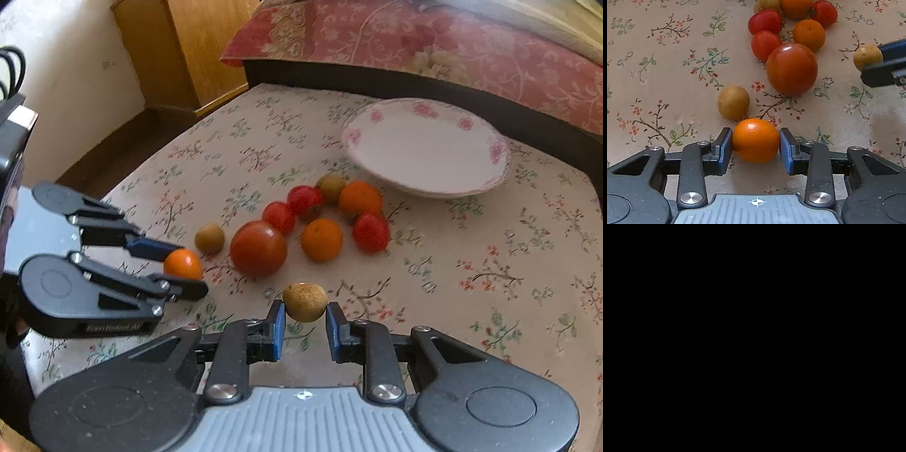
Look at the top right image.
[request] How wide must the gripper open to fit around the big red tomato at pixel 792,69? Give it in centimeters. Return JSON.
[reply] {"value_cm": 4.1}
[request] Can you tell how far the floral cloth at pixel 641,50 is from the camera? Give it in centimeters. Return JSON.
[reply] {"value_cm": 22.5}
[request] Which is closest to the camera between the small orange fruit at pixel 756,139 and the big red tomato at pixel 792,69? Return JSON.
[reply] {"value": "small orange fruit"}
